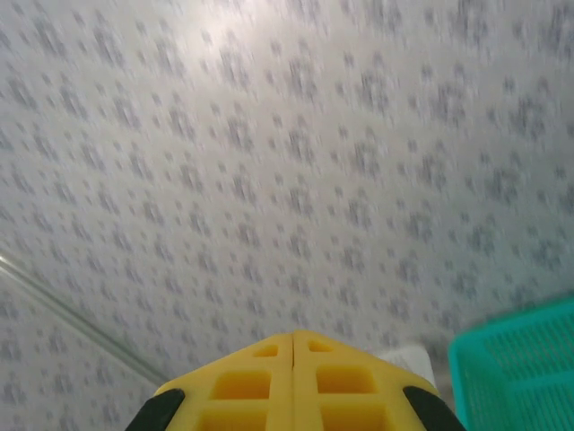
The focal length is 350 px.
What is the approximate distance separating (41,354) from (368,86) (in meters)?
0.86

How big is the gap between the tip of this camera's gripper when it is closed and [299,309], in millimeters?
577

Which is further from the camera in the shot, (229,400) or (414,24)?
(414,24)

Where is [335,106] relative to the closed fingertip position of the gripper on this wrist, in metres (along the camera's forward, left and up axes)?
(0.337, -0.057, 0.170)

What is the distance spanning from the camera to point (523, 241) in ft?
1.55

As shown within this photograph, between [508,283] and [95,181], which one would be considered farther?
[95,181]

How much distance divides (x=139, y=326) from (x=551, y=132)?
2.794 ft

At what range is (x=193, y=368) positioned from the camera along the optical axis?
2.857 ft

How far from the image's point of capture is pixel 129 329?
0.84 meters

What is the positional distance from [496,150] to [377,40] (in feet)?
0.63

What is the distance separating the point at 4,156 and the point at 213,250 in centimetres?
40.0

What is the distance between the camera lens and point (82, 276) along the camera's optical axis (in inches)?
29.88

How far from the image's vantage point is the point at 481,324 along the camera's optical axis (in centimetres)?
57.2

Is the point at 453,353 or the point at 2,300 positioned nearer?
the point at 453,353

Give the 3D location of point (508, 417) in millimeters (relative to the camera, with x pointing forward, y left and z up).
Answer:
(503, -320, -292)

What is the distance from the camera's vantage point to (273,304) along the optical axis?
0.66 metres

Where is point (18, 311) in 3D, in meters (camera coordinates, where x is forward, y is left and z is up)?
(0.770, 0.599, -0.211)

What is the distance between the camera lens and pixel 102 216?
63.7 centimetres

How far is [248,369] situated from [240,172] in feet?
1.50

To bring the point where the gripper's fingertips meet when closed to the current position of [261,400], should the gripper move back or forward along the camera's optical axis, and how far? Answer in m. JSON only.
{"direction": "back", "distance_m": 0.033}

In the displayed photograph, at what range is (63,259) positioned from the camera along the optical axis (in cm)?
73.8

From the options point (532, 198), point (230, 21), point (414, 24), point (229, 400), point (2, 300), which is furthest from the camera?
point (2, 300)

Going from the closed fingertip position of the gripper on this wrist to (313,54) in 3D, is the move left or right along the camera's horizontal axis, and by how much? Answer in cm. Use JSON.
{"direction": "right", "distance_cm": 2.8}

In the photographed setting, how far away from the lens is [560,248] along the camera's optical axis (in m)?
0.47

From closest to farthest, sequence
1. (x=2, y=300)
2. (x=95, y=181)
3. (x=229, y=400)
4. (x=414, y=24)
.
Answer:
(x=229, y=400), (x=414, y=24), (x=95, y=181), (x=2, y=300)

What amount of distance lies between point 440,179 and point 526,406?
1.187 ft

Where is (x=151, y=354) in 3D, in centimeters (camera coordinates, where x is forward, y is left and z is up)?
(87.9, 34.7, -34.9)
